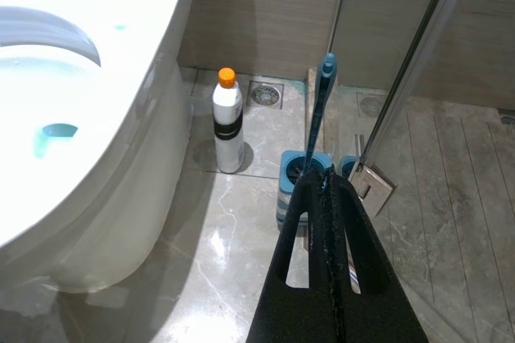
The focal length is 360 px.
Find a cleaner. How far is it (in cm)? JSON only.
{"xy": [227, 110], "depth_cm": 71.1}
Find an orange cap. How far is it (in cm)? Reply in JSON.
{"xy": [227, 76], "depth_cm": 66.8}
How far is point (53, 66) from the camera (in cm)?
57.8
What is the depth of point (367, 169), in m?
0.52
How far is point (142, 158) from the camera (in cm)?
62.8
